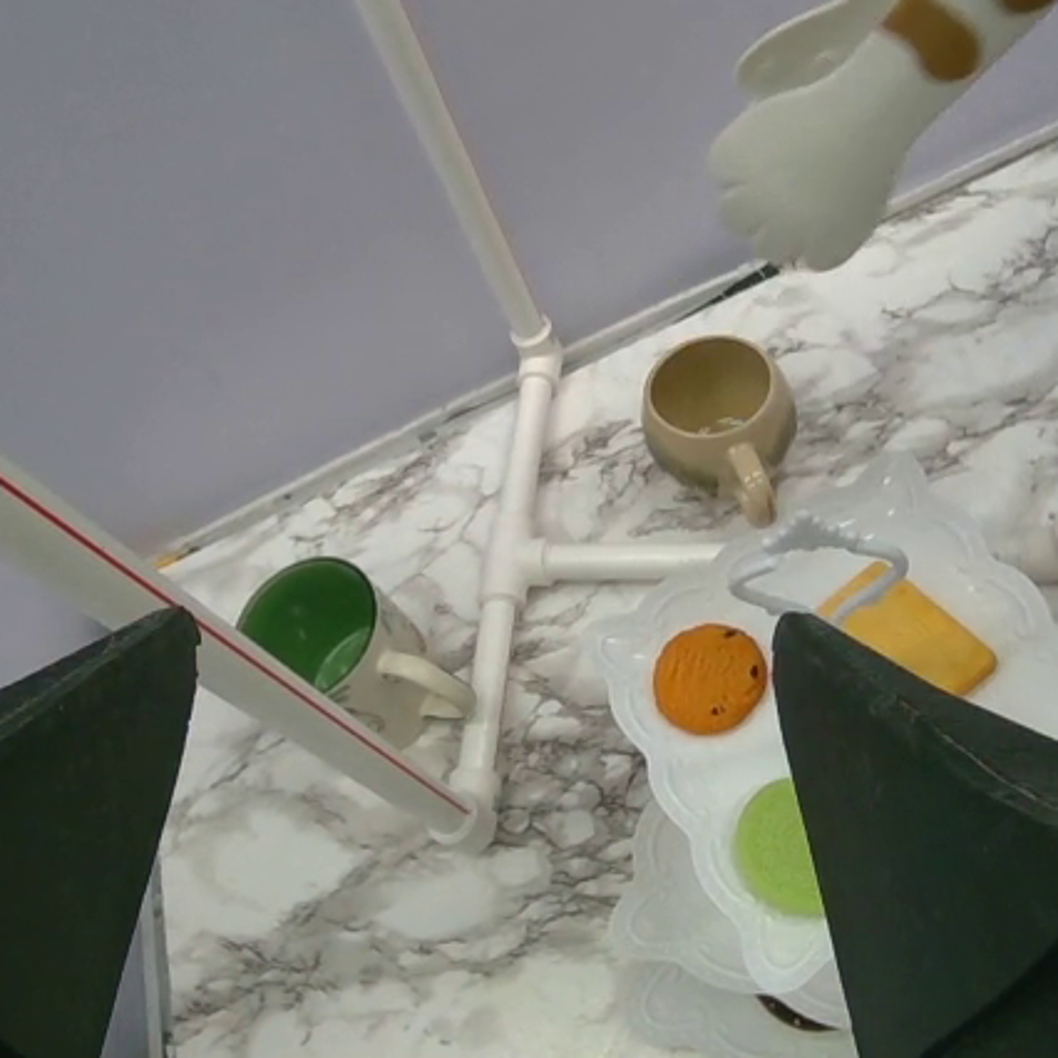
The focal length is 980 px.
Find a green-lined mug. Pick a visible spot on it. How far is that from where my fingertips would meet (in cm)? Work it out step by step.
Where the fingertips would meet: pixel (482, 632), depth ≈ 14.9 cm
Green-lined mug: pixel (316, 614), depth ≈ 65.4 cm
Ahead = object depth − fingertip depth = 65.4 − 14.9 = 50.5 cm
Right of the fingertips ≈ -13.5 cm
Down from the fingertips ≈ 5.2 cm
Straight-line distance = √(ahead² + right² + down²) = √(50.5² + (-13.5)² + 5.2²) = 52.5 cm
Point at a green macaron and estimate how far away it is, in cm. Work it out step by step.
Location: (771, 838)
Opposite edges: (757, 790), (787, 913)
Span in the image = √((787 − 757)² + (913 − 790)²) = 127 px
Physical span ≈ 3.9 cm
Distance = focal length × physical span ÷ span in the image = 980 × 3.9 ÷ 127 = 30.1 cm
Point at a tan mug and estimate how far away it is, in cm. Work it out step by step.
Location: (721, 403)
Opposite edges: (702, 487), (737, 339)
Span in the image = √((737 − 702)² + (487 − 339)²) = 152 px
Physical span ≈ 10.2 cm
Distance = focal length × physical span ÷ span in the image = 980 × 10.2 ÷ 152 = 65.8 cm
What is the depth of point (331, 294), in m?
0.708
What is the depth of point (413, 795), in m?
0.522
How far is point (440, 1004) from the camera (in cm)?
57.8
